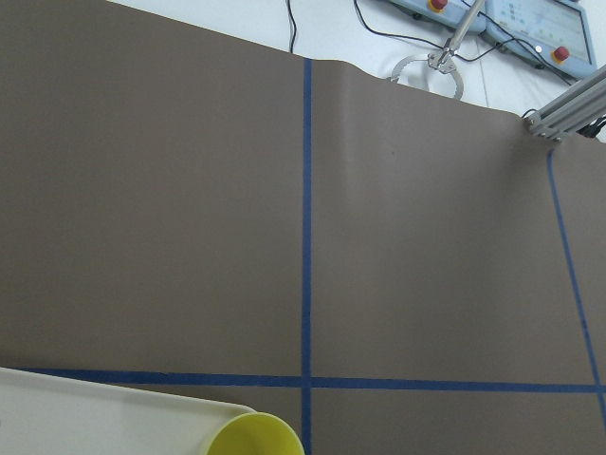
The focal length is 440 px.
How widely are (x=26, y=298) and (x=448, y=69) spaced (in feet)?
2.31

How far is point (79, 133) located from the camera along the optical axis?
1.428 ft

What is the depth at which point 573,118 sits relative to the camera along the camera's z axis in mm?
641

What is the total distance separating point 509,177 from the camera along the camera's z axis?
0.64 meters

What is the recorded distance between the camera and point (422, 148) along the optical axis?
23.35 inches

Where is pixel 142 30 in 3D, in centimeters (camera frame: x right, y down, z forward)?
(-18.1, -22.2, 50.0)

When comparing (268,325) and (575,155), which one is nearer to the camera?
(268,325)

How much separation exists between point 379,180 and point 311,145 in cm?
9.6

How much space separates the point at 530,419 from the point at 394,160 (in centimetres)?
34.8

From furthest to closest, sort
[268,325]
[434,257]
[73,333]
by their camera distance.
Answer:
[434,257] → [268,325] → [73,333]

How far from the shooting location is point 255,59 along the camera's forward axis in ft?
1.78

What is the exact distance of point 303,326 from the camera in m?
0.45

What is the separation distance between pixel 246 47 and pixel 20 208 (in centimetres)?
31.2

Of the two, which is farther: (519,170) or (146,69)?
(519,170)

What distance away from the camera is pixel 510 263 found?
1.902 ft

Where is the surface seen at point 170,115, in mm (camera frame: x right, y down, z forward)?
(-143, -121, 477)

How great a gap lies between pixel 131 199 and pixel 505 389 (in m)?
0.47

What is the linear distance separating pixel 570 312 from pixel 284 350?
406mm

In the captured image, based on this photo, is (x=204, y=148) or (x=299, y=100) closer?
(x=204, y=148)

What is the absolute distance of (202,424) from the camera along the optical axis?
1.262ft

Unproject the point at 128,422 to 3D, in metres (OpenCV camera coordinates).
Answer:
(-0.145, 0.162, 0.366)

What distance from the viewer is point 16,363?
0.35 metres

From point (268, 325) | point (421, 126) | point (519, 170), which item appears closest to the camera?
point (268, 325)
